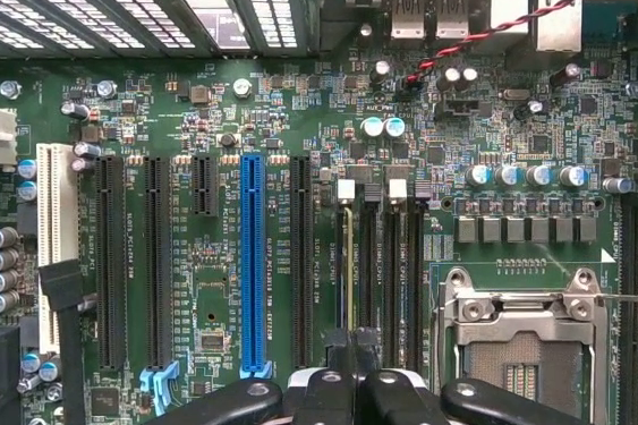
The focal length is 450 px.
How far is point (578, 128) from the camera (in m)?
0.193
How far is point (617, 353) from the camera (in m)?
0.195
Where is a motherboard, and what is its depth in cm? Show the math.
Pixel: (247, 206)
Edges: (15, 260), (621, 229)
Span in the image = sqrt((621 - 15)^2 + (260 - 229)^2) = 607 px
Real span: about 26.5 cm
Depth = focal length * real span / span in the image = 450 * 26.5 / 607 = 19.6 cm
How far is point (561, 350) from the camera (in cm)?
19.2
